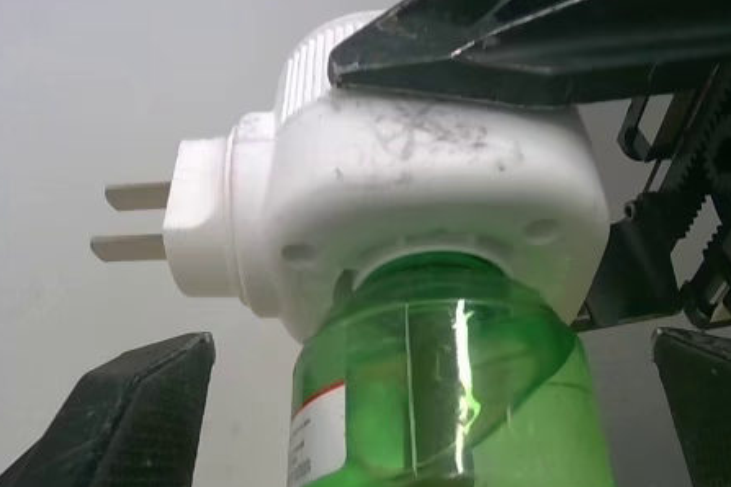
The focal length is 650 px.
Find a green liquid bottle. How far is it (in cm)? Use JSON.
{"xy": [445, 451], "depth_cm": 7.7}
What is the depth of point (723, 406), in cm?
8.3
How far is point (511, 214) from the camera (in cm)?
8.6
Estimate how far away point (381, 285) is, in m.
0.088
